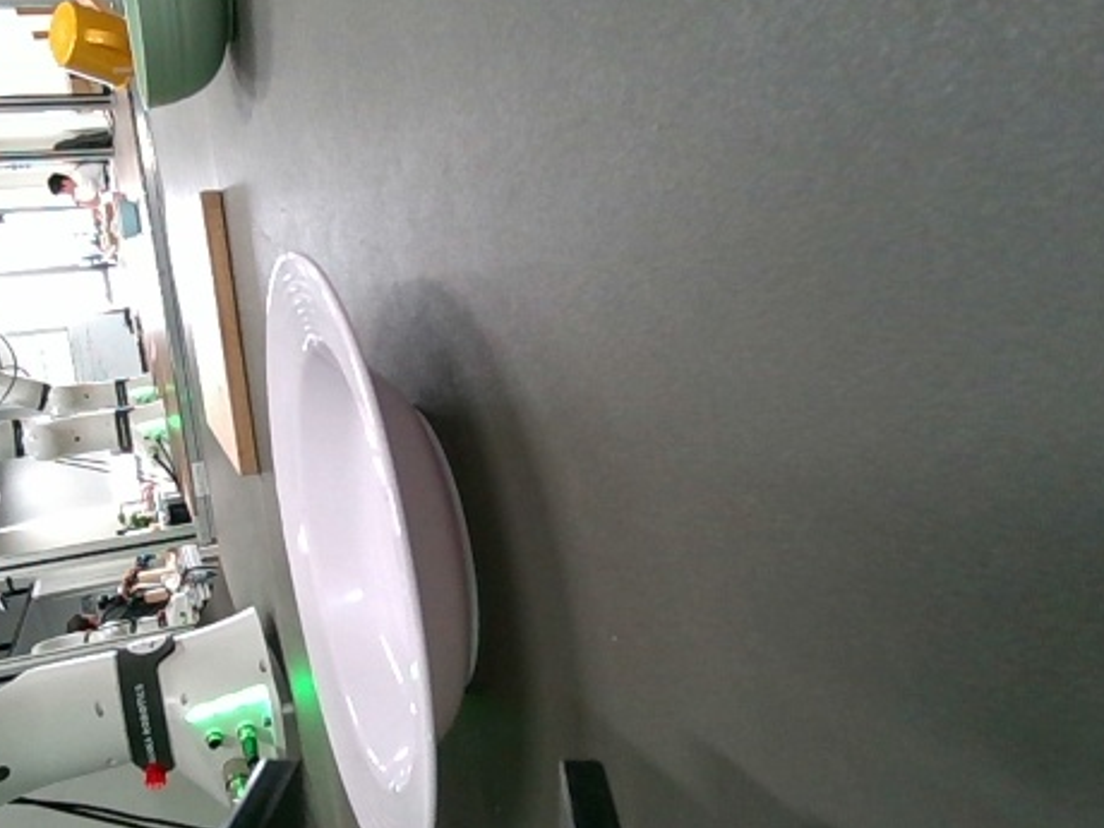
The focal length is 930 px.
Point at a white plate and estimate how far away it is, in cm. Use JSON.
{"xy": [370, 618], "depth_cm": 38.6}
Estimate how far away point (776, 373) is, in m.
0.141
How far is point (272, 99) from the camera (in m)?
0.479
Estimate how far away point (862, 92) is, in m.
0.117
